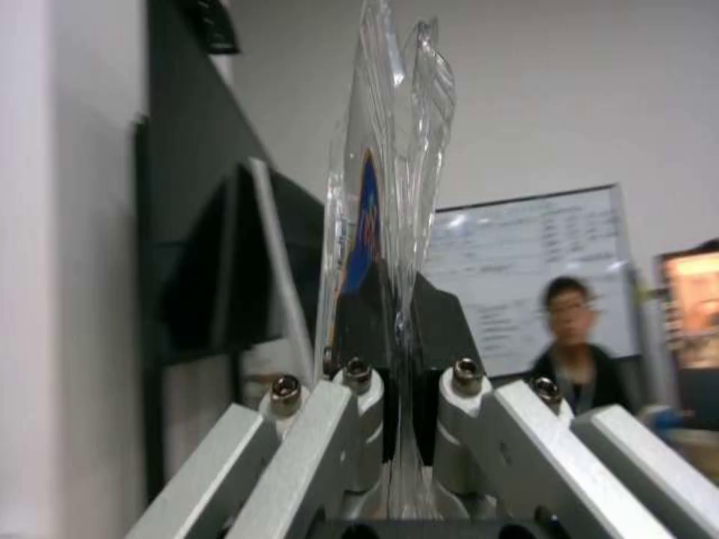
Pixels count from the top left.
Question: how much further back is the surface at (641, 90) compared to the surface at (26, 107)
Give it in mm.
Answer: The surface at (641, 90) sits 1860 mm further back.

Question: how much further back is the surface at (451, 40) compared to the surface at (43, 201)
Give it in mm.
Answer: The surface at (451, 40) sits 1953 mm further back.

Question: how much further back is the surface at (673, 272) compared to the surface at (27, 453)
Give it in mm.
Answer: The surface at (673, 272) sits 403 mm further back.

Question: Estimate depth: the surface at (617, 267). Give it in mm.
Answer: Somewhere near 2405 mm.

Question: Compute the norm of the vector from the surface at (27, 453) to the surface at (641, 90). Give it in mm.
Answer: It comes to 3372 mm.

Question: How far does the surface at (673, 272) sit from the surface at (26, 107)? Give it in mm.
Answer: Around 1557 mm.

